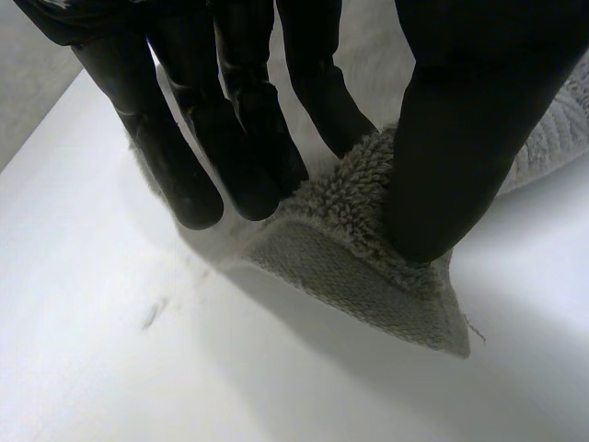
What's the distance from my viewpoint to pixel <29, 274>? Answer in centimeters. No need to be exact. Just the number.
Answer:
38
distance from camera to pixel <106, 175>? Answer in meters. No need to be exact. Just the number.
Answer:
0.39
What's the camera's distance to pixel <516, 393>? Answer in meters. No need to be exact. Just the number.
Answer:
0.14
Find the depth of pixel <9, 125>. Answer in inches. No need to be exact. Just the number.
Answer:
24
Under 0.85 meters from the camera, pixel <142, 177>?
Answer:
Yes
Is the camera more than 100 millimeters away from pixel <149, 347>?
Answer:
Yes
